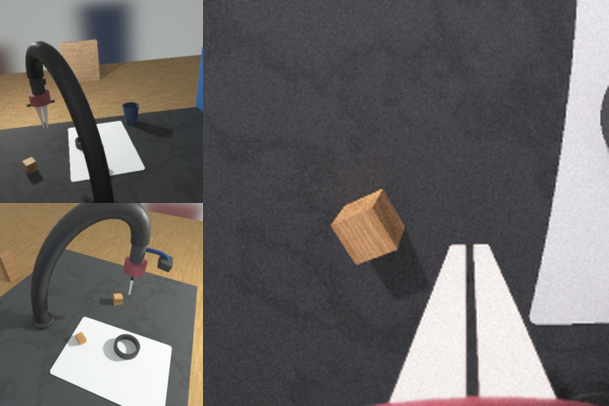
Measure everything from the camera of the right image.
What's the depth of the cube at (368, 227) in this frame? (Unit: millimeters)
287 millimeters
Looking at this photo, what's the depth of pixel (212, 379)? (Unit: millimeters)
494 millimeters
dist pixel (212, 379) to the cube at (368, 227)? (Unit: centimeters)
44 centimeters
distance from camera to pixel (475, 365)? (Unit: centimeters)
39 centimeters
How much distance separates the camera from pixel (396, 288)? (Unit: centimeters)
35 centimeters
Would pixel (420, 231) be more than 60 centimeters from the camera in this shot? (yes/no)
no
